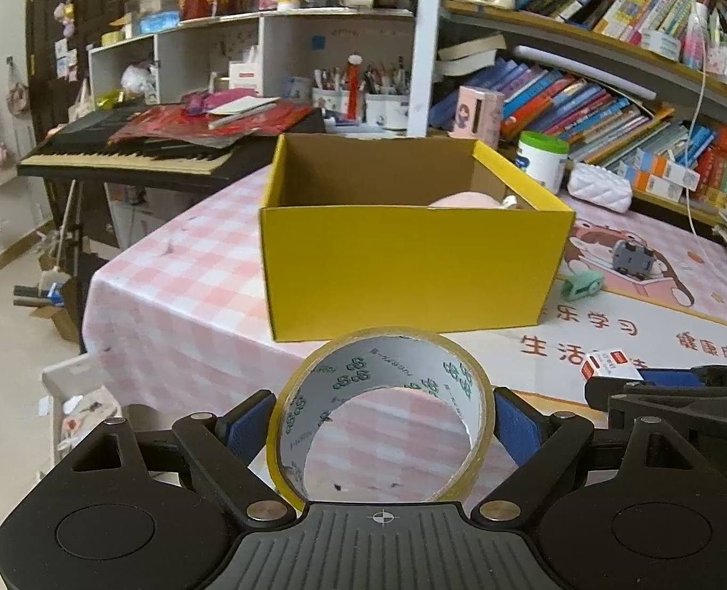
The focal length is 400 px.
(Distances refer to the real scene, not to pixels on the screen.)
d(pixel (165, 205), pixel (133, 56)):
60.9 cm
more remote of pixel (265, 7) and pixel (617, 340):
pixel (265, 7)
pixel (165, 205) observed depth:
118.0 cm
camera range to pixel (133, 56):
107.7 cm
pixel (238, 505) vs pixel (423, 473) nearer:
pixel (238, 505)
